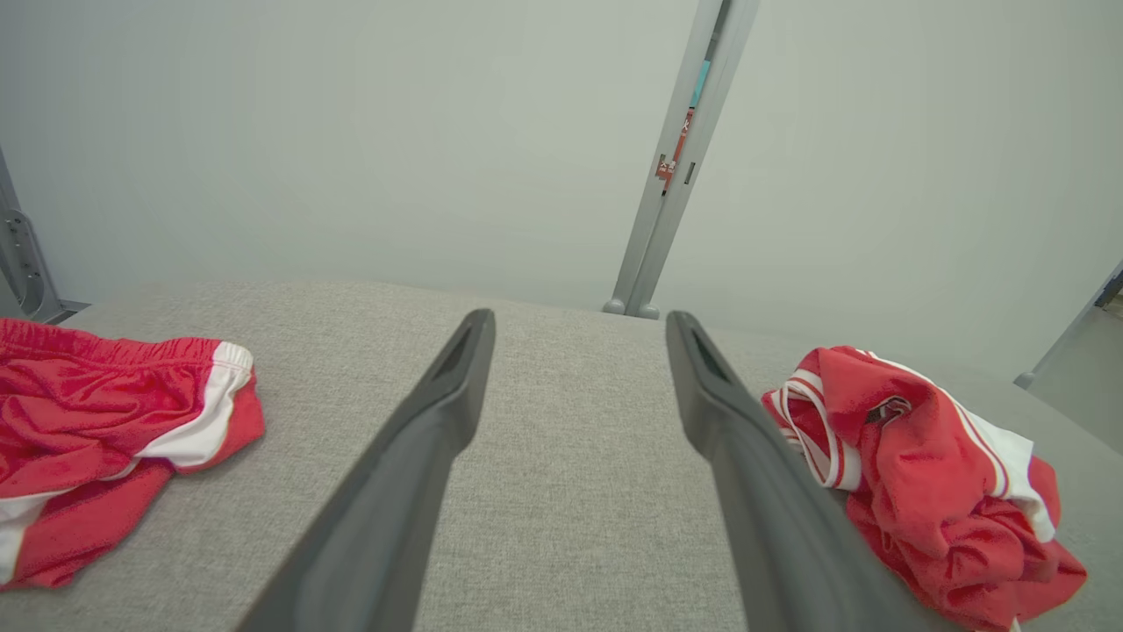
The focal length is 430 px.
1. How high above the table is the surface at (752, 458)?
16.5 centimeters
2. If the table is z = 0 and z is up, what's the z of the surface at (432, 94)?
14.4 centimeters
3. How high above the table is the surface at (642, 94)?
19.6 centimeters
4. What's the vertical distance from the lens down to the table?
21.4 centimeters
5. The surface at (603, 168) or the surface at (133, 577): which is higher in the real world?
The surface at (603, 168)
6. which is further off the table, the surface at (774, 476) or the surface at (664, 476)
The surface at (774, 476)
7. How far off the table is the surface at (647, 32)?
27.2 centimeters
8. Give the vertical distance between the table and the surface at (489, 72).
18.5 centimeters
